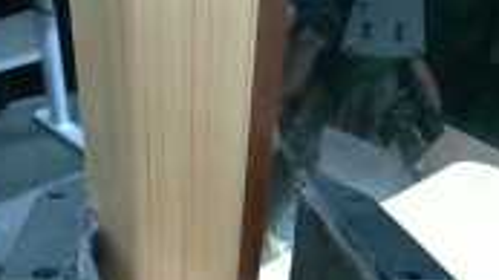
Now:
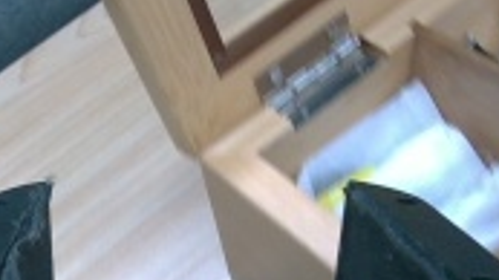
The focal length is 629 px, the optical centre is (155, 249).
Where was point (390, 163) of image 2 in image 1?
out of view
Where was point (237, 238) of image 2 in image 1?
out of view
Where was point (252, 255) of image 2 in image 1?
out of view
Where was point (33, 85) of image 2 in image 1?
out of view
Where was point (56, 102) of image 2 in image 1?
out of view
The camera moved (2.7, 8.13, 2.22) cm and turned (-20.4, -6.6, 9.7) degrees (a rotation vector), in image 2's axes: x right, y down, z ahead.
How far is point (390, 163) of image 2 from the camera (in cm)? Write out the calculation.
Same point in image 1: out of view, so can't triangulate
Estimated depth ≈ 19.8 cm
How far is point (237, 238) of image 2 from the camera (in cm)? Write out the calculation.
Same point in image 1: out of view, so can't triangulate
Estimated depth ≈ 20.5 cm
